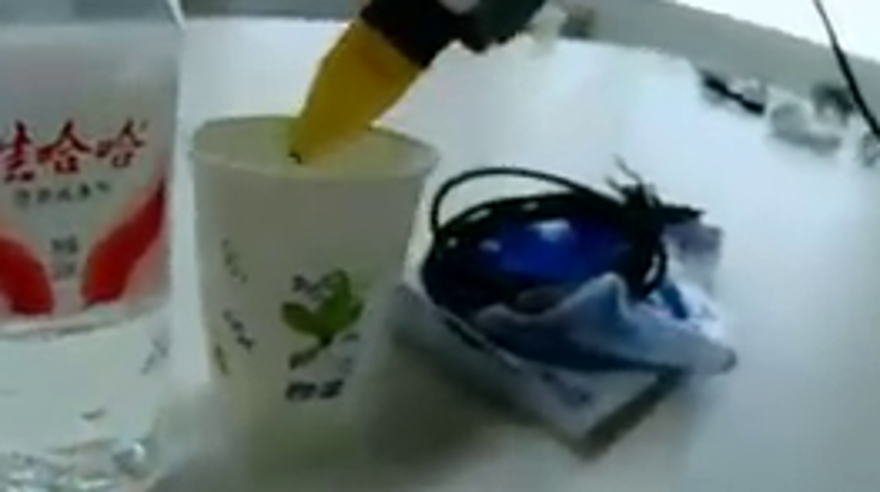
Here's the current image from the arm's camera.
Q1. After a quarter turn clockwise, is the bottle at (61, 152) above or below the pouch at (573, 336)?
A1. above

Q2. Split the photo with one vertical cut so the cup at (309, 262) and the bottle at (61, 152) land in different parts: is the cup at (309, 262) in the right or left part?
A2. right

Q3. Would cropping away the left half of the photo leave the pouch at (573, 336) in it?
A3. yes

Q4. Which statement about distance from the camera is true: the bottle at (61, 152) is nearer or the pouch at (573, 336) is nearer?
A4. the bottle is nearer

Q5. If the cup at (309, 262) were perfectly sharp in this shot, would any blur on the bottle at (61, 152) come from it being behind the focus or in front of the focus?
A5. in front of the focus

